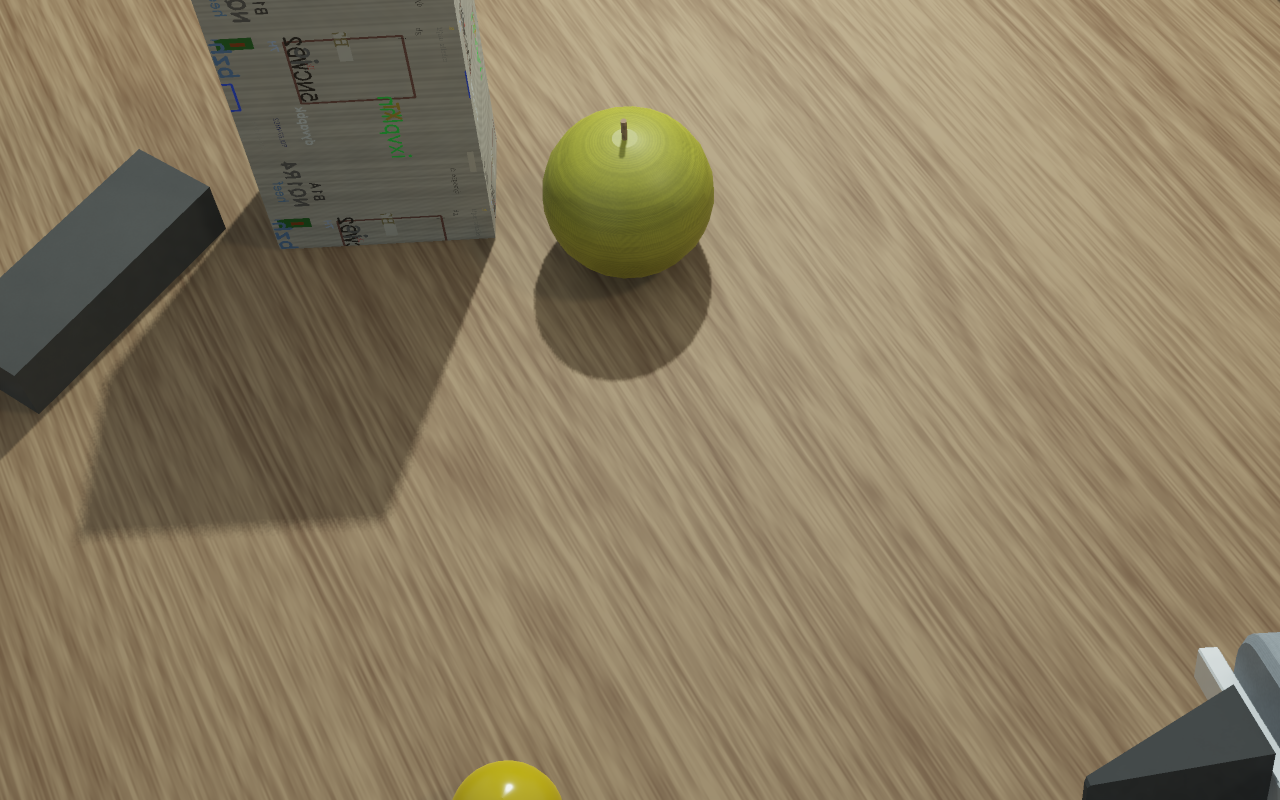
1. Let me know the depth of the block at [98, 274].
a. 67.2 cm
b. 38.8 cm
a
2. From the camera, how far is the spot at pixel [1246, 657]?
a. 42.7 cm
b. 163.4 cm
c. 83.5 cm
d. 21.8 cm
a
3. How far away does the spot at pixel [117, 276] sit from the point where this was shot?
a. 121.8 cm
b. 67.1 cm
b
